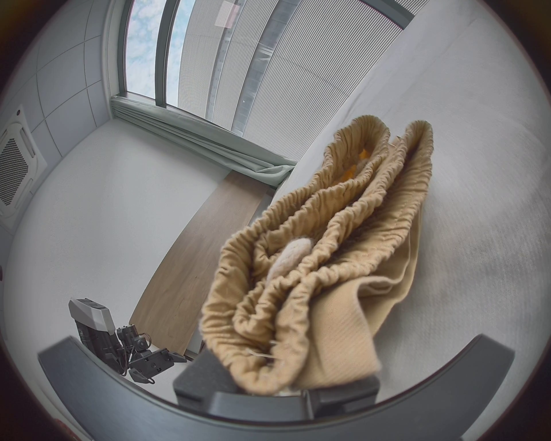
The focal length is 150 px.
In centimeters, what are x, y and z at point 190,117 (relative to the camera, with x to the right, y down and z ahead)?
(-73.9, -91.0, 103.7)

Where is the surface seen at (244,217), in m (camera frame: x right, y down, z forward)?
(-0.235, -0.028, 1.159)

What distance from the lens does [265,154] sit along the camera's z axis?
112.6 cm

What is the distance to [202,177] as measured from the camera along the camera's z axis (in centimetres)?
122.1

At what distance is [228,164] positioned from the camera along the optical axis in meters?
1.203

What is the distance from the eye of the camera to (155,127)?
110.7 cm

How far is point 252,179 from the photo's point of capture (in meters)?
1.357

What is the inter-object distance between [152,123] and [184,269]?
57.94 inches

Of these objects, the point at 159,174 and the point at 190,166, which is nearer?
the point at 159,174

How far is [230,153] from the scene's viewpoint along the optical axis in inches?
45.53

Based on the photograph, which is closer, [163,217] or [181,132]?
[163,217]

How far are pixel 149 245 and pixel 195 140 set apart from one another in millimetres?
942

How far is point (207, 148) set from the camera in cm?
114.9

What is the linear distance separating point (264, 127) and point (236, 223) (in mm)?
806

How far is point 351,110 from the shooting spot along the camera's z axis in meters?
0.429

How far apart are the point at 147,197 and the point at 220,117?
3.019 ft

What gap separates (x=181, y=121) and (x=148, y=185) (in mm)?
630

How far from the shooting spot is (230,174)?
1.298 meters

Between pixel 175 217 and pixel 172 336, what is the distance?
799mm

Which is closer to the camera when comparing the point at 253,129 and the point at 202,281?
the point at 202,281

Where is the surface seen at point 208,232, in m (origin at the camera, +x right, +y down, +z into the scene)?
(-0.471, 0.079, 1.004)
